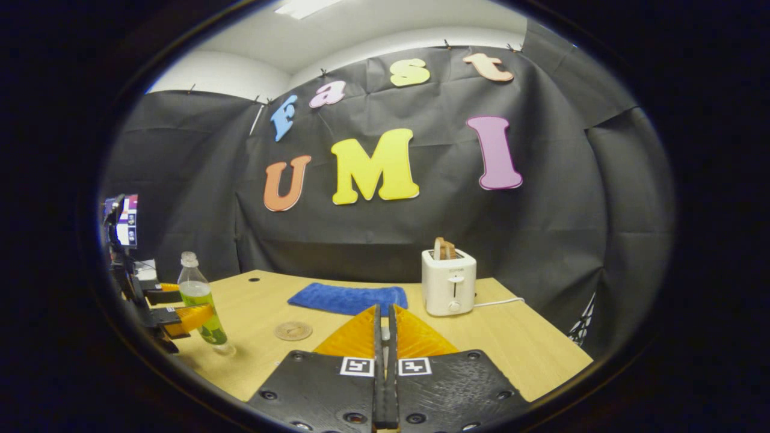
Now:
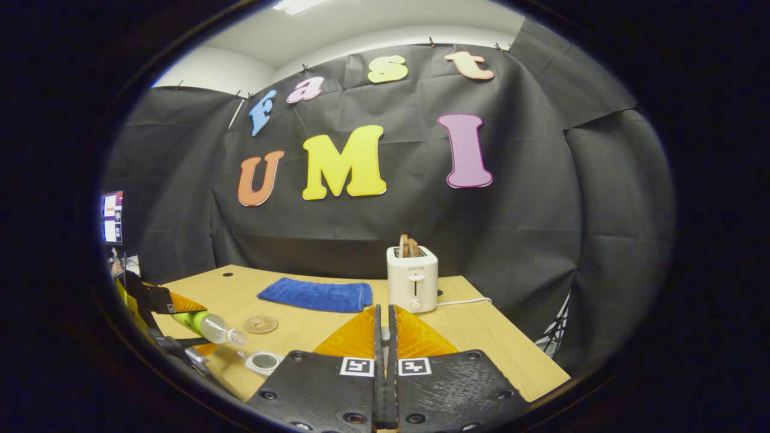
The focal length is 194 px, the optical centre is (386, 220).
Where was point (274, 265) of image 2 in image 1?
[304, 270]
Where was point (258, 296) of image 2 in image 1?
[289, 301]
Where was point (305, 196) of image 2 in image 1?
[336, 200]
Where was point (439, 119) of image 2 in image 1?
[467, 121]
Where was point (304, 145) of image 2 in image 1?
[332, 150]
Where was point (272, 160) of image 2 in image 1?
[298, 165]
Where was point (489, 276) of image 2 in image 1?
[521, 277]
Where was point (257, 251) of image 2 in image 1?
[285, 256]
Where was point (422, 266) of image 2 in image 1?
[462, 268]
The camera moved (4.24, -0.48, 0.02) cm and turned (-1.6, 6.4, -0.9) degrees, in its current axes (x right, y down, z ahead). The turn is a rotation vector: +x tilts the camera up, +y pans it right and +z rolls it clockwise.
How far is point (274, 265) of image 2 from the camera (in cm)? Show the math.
Match in image 1: (304, 270)
Lens distortion: too large to triangulate
Depth by eye: about 75.1 cm
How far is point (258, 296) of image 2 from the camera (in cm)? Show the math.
Match in image 1: (289, 301)
Lens distortion: too large to triangulate
Depth by eye: about 47.3 cm
